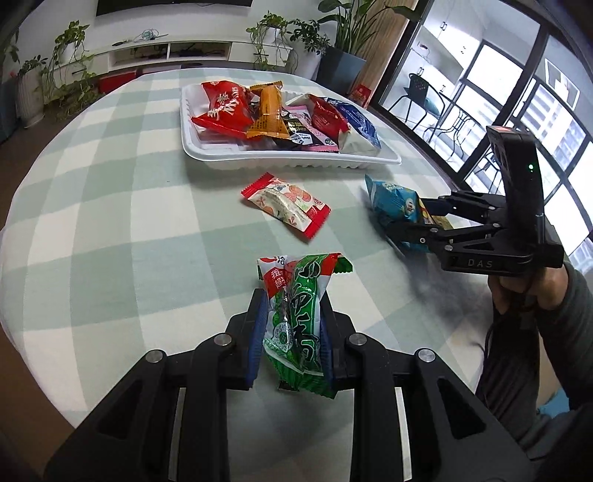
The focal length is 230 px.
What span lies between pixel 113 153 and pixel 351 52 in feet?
7.655

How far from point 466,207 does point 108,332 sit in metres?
0.324

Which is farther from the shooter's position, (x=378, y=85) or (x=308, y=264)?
(x=378, y=85)

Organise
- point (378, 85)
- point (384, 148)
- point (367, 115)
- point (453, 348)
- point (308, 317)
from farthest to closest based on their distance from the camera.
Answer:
point (378, 85) → point (367, 115) → point (384, 148) → point (453, 348) → point (308, 317)

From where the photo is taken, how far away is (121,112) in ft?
0.749

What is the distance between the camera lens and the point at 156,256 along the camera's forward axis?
0.139 metres

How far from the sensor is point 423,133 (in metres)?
2.292

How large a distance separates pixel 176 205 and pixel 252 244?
0.071 metres

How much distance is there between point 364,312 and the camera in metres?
0.159

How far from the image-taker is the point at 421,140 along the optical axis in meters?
2.008

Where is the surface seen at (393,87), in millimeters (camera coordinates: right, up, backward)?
(1289, 1858, -2171)

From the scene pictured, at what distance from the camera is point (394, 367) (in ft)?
0.211

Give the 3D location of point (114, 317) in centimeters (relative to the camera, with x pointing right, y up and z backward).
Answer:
(-10.9, -5.0, -10.5)

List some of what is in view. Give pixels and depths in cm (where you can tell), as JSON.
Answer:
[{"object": "white tray", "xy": [289, 161]}, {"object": "red-and-white candy pack", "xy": [285, 204], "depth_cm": 18.3}, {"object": "green snack pack", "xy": [297, 315], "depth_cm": 9.8}]

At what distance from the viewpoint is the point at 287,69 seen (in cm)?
170.0

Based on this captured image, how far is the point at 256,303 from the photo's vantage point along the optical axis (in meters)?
0.101

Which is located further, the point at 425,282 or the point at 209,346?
the point at 425,282

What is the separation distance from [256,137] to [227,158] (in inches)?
2.56
